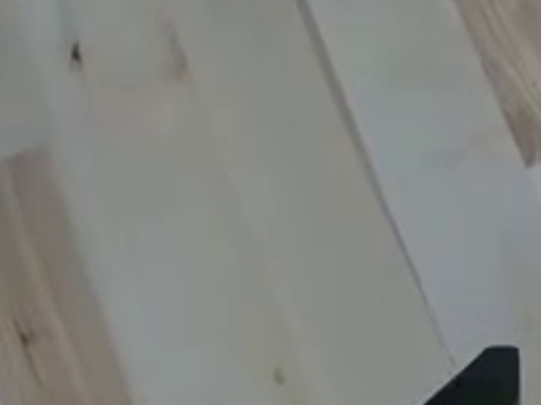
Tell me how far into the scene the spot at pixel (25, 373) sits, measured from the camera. 29.6 centimetres
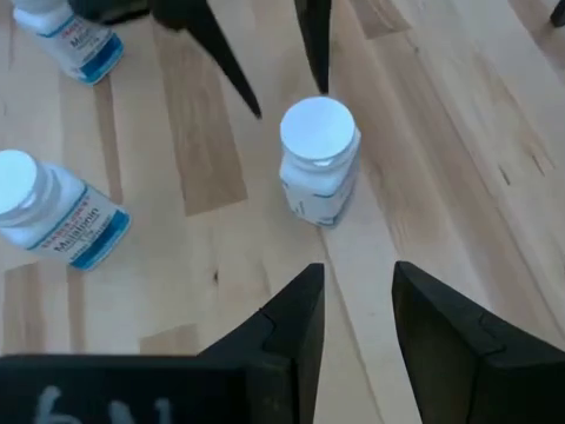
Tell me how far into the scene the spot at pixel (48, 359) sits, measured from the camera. 3.7 centimetres
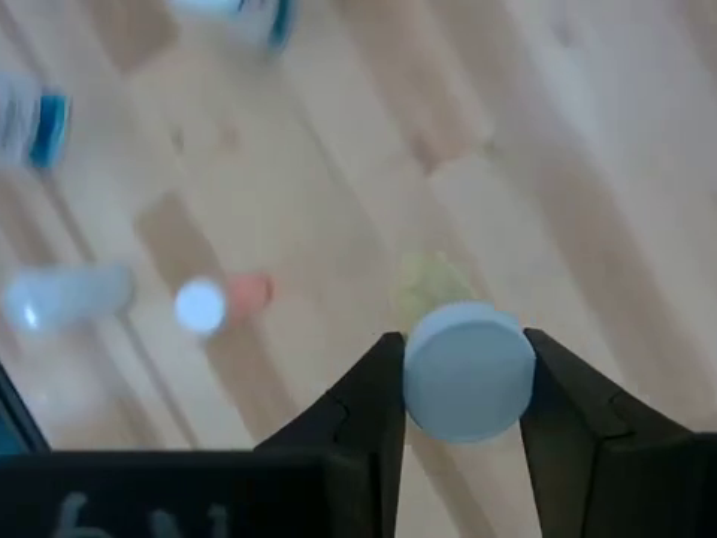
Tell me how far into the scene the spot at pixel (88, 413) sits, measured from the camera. 34.4 centimetres
